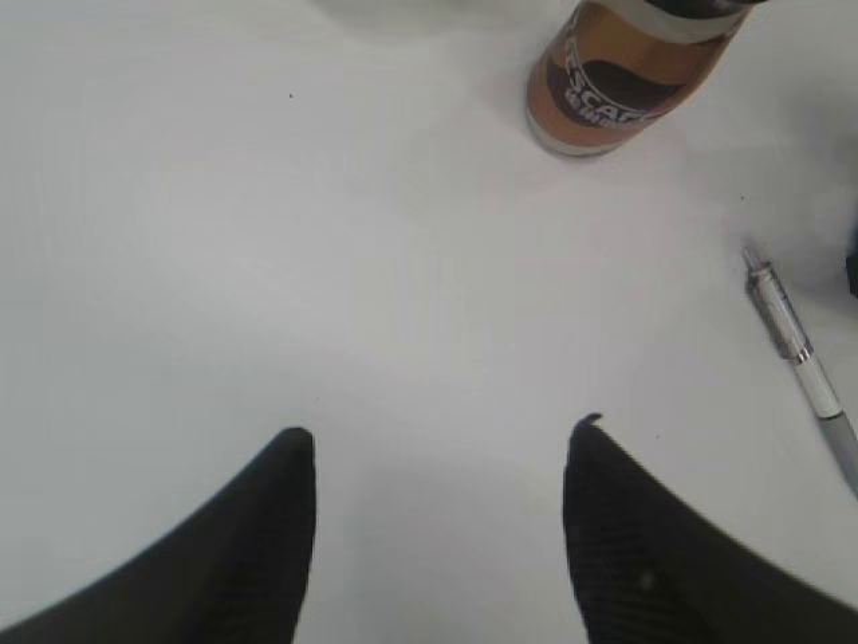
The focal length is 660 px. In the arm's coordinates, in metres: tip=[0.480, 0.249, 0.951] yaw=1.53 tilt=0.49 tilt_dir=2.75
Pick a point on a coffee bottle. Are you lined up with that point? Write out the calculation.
Coffee bottle: at (624, 67)
Spot straight below the gripper: (362, 401)
Offset right in the image ≈ 0.087 m
Offset up in the image ≈ 0.129 m
Image right, in the arm's axes = (cos(yaw), sin(yaw)) = (cos(1.53), sin(1.53)) = (0.041, 0.999)
Image up, in the arm's axes = (-sin(yaw), cos(yaw)) = (-0.999, 0.041)
Move = offset right · image right + offset up · image up = 0.087 · (0.041, 0.999) + 0.129 · (-0.999, 0.041) = (-0.125, 0.092) m
New position = tip + move = (0.480, 0.249) + (-0.125, 0.092) = (0.355, 0.341) m
Distance to move = √((-0.125)² + 0.092²) = 0.155 m
Lined up (within 0.02 m)? 0.155 ≥ 0.02, so no
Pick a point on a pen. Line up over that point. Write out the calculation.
Pen: at (803, 379)
Spot straight below the gripper: (362, 401)
Offset right in the image ≈ 0.223 m
Offset up in the image ≈ 0.012 m
Image right, in the arm's axes = (cos(yaw), sin(yaw)) = (cos(1.53), sin(1.53)) = (0.041, 0.999)
Image up, in the arm's axes = (-sin(yaw), cos(yaw)) = (-0.999, 0.041)
Move = offset right · image right + offset up · image up = 0.223 · (0.041, 0.999) + 0.012 · (-0.999, 0.041) = (-0.003, 0.223) m
New position = tip + move = (0.480, 0.249) + (-0.003, 0.223) = (0.477, 0.472) m
Distance to move = √((-0.003)² + 0.223²) = 0.223 m
Lined up already (within 0.02 m)? 0.223 ≥ 0.02, so no
